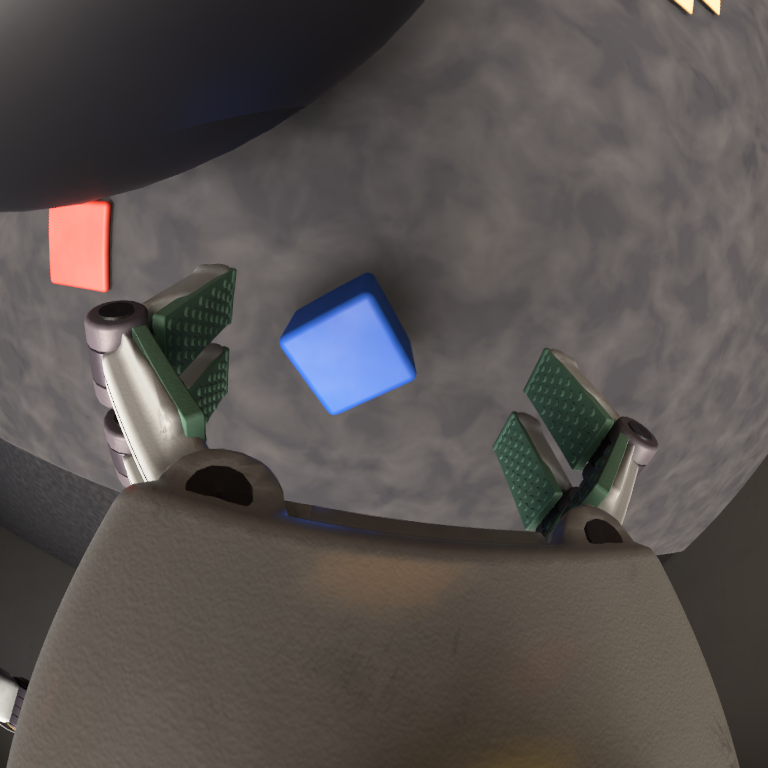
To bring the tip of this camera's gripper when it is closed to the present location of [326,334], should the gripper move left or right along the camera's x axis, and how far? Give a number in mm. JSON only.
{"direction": "left", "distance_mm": 30}

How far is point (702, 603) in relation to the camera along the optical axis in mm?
1655

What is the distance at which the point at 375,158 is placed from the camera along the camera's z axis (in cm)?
18.2

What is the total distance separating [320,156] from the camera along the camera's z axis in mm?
180

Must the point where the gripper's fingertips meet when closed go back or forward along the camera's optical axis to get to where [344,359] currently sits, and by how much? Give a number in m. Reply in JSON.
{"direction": "forward", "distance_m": 0.066}

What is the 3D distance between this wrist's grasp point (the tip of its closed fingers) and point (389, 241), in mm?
115

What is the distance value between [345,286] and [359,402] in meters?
0.070

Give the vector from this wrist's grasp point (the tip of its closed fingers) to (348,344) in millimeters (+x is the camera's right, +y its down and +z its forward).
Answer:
(-18, -16, 62)

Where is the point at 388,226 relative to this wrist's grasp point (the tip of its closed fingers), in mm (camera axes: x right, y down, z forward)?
(4, -90, 75)

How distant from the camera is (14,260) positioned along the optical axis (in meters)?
0.186

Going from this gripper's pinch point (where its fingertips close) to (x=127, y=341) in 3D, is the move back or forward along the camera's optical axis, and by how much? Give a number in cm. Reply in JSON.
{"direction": "back", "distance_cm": 7.1}

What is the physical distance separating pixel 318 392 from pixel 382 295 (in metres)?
0.069

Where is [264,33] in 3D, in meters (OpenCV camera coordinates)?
(-0.023, -0.067, 0.042)

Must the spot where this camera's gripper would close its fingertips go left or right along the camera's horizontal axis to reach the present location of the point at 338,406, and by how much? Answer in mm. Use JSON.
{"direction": "left", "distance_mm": 26}

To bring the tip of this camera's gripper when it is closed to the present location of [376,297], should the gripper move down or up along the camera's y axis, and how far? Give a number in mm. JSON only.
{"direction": "up", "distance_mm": 40}

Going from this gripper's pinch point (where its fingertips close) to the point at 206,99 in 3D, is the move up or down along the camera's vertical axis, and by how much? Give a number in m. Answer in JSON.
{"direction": "up", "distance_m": 0.055}

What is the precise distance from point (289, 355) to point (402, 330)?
7.3 cm

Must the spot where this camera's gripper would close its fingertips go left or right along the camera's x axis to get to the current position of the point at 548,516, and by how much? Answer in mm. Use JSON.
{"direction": "right", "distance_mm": 56}

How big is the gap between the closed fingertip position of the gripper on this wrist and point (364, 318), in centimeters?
6.2

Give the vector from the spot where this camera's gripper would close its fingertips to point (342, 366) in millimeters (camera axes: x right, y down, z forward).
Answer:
(-22, -4, 69)
